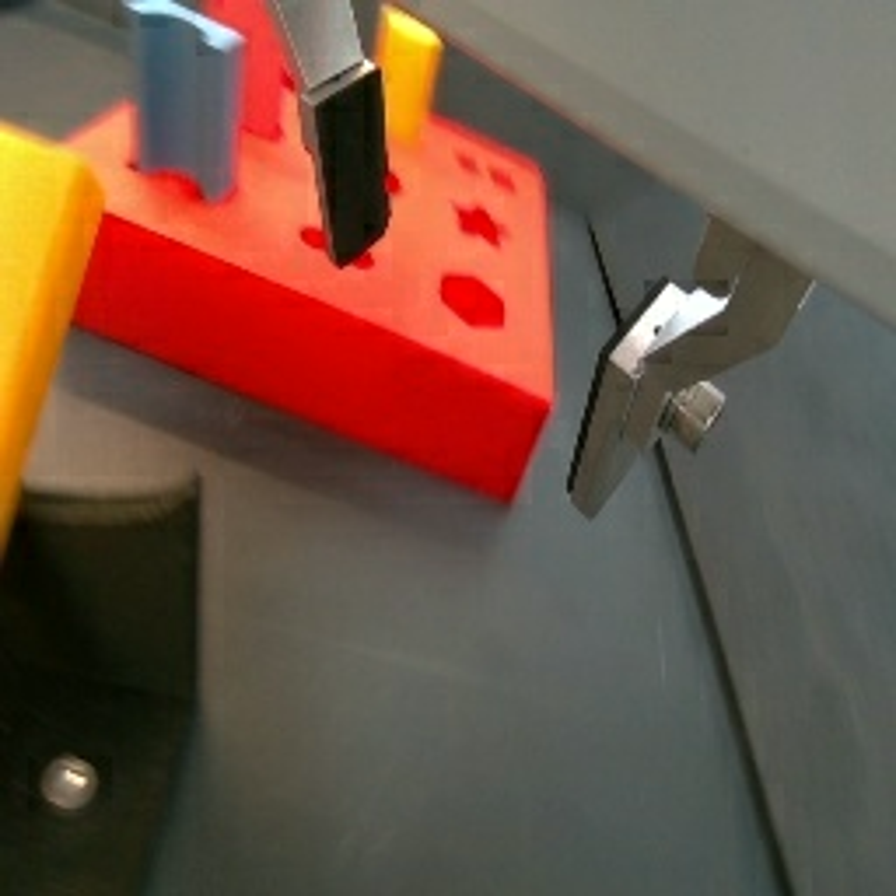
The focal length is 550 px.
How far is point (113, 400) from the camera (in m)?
0.229
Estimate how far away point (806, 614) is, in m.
0.231
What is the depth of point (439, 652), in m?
0.208
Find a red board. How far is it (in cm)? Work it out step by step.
Pixel: (435, 351)
Edge pixels: (79, 149), (552, 343)
Apparent span = sqrt((552 - 79)^2 + (343 - 149)^2) = 511 px
Real span: about 22.1 cm
Distance = focal length * real span / apparent span = 550 * 22.1 / 511 = 23.8 cm
